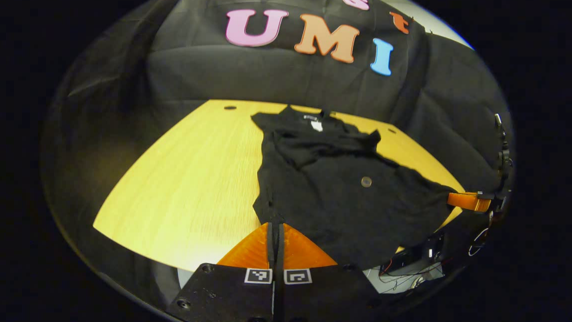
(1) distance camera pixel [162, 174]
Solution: 0.224 meters
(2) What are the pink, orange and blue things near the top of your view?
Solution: They are colourful letters, including a U, an M and an I.
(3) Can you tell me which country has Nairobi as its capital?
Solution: Kenya
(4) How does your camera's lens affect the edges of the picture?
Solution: The wide fisheye lens curves the scene and leaves the corners black.
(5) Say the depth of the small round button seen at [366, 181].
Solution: 0.290 meters
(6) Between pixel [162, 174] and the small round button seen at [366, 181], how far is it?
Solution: 0.393 meters
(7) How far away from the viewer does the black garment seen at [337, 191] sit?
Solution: 0.253 meters
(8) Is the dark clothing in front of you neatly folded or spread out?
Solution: Spread out, with some wrinkles
